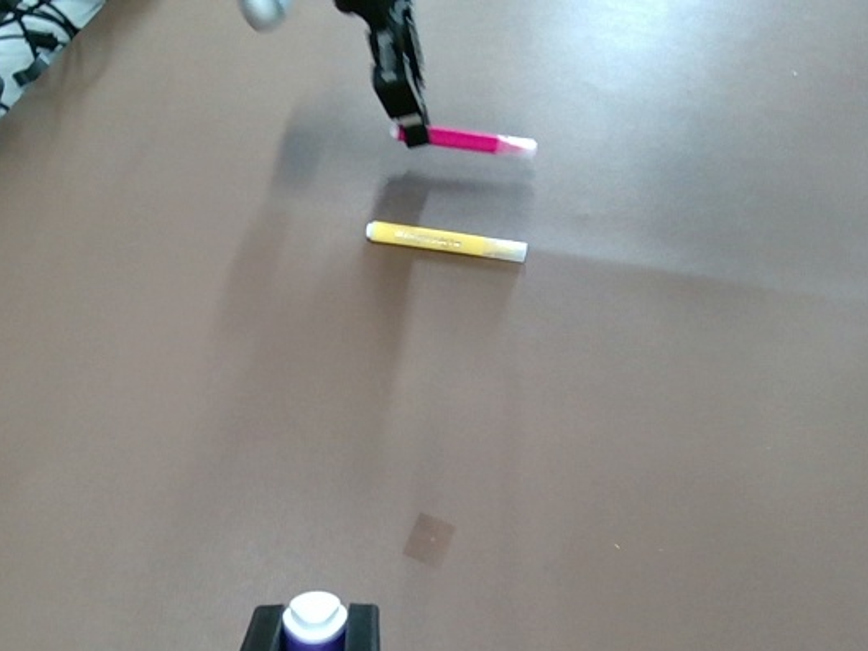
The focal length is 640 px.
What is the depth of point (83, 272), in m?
0.505
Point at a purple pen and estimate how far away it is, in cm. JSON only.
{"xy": [313, 617], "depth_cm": 14.5}
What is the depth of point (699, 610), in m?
0.371
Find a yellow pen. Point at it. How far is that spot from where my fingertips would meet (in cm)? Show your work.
Where the fingertips would meet: pixel (316, 642), depth ≈ 16.4 cm
Yellow pen: pixel (378, 230), depth ≈ 54.1 cm
Forward = object depth - fingertip depth = 54.1 - 16.4 = 37.7 cm
Right of the fingertips ≈ 2.9 cm
Down from the fingertips ≈ -20.7 cm
Distance = √(forward² + right² + down²) = √(37.7² + 2.9² + (-20.7)²) = 43.1 cm
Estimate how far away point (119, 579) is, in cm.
36.7
